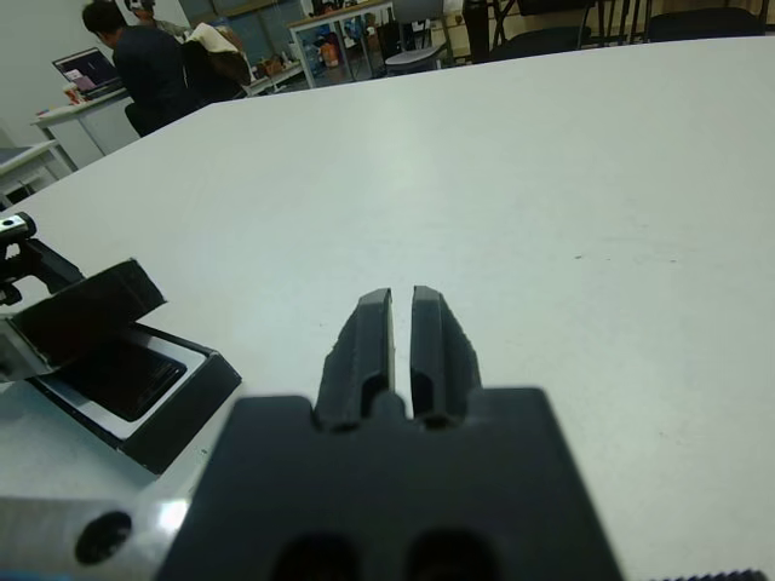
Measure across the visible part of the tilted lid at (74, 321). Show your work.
Real size ≈ 2.9 cm
Edge pixels: (61, 290), (87, 351)
Size in pixels = √((87 - 61)² + (351 - 290)²) = 66 px
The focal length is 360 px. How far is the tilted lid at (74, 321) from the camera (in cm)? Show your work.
Distance from the camera = focal length × real size / size in pixels = 360 × 2.9 / 66 = 15.8 cm
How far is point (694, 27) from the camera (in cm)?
186.7
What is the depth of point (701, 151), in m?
0.230
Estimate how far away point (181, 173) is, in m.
0.481
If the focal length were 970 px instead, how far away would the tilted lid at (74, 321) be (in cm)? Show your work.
Distance from the camera = focal length × real size / size in pixels = 970 × 2.9 / 66 = 42.6 cm
